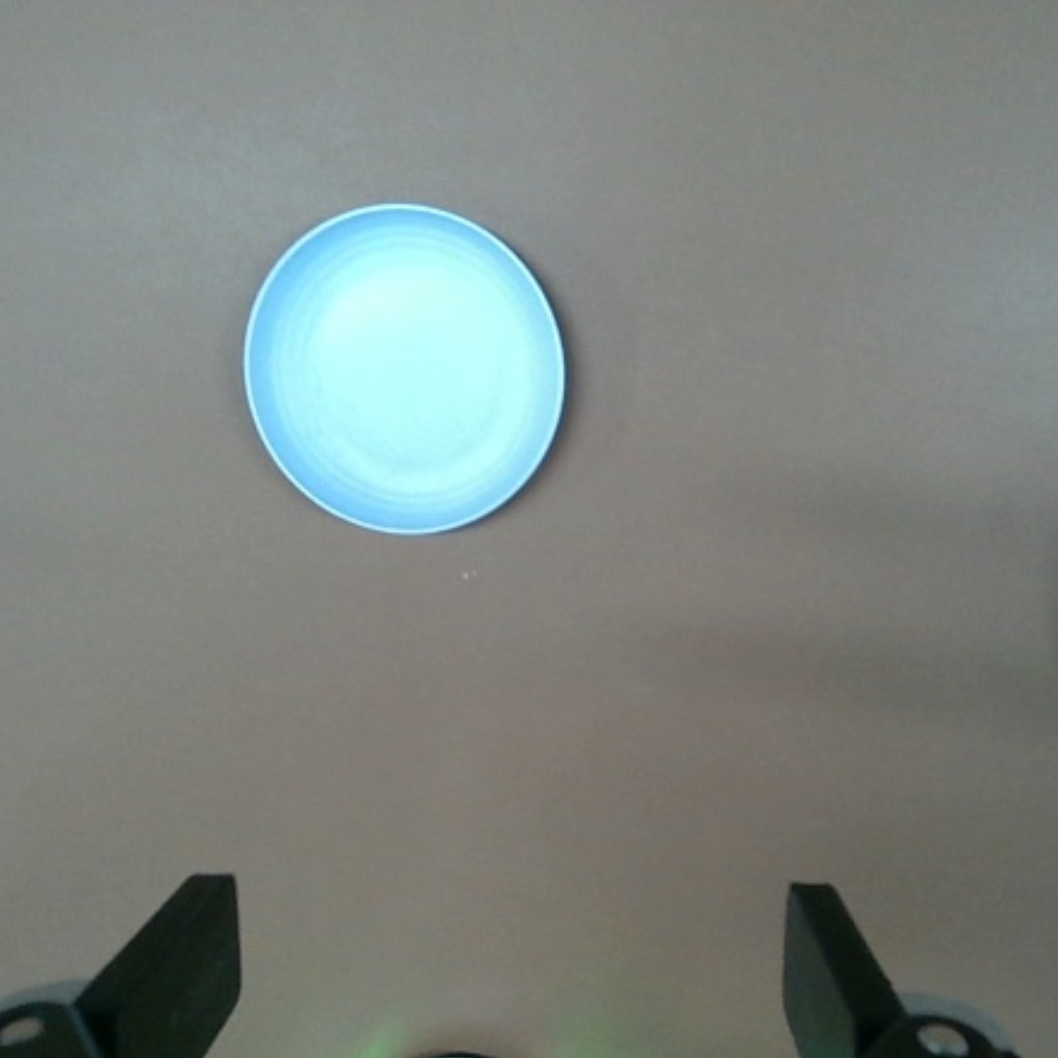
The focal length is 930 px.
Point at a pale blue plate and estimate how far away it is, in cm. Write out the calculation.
Location: (404, 365)
Edges: (404, 205), (404, 533)
Apparent span = 533 - 205 = 328 px
Actual span: about 20.1 cm
Distance = focal length * actual span / apparent span = 930 * 20.1 / 328 = 57.0 cm
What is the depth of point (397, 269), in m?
0.575
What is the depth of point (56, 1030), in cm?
10.5
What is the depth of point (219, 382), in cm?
60.6
